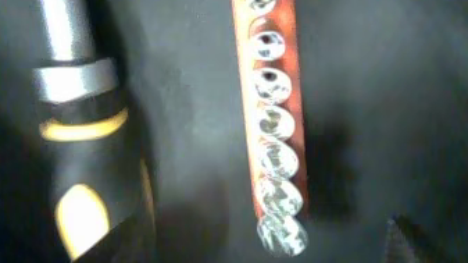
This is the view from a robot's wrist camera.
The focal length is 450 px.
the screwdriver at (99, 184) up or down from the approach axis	down
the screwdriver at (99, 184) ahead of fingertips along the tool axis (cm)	5.2
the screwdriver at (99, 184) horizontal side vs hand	left
